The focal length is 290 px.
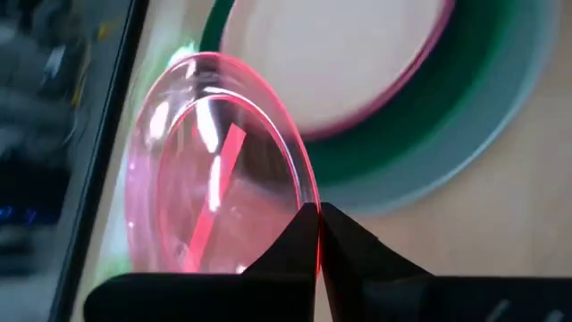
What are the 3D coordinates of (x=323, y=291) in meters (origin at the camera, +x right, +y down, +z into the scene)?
(0.026, 0.096, 0.216)

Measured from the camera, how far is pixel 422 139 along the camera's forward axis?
17.1 centimetres

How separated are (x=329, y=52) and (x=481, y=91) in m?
0.108

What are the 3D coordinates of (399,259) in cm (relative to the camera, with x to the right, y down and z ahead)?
(2.5, 2.2, 6.5)

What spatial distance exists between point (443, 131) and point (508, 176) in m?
0.049

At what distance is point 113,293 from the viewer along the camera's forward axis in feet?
0.117

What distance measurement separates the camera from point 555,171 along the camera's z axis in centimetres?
16.1

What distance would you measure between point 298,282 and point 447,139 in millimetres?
164

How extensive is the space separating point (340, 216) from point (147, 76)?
0.401 m

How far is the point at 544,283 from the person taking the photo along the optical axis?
0.114 ft

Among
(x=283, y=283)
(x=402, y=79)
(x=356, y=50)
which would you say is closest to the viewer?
(x=283, y=283)

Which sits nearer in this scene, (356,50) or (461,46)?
(461,46)

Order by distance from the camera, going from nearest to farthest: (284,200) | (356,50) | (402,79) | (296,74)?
(284,200), (402,79), (356,50), (296,74)

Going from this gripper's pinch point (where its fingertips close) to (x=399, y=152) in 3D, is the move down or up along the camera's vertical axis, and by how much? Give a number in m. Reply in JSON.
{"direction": "up", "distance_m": 0.026}

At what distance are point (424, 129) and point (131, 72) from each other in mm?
422

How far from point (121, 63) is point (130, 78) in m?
0.028

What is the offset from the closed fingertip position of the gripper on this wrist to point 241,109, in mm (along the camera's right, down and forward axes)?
(-34, -46, 36)

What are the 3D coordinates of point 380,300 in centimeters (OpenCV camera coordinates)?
(1.6, 2.4, 5.0)

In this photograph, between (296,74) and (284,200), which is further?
(296,74)

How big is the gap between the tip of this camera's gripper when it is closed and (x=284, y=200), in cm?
2.6

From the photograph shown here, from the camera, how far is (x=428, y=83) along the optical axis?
0.571 ft

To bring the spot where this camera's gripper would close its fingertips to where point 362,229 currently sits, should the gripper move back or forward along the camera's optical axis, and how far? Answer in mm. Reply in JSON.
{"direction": "back", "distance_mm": 28}

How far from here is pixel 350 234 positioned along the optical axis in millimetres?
78

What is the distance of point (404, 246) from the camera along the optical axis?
0.194 metres

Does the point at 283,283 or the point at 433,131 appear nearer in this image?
the point at 283,283

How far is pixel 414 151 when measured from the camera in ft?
0.569

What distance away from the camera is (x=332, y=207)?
3.97 inches
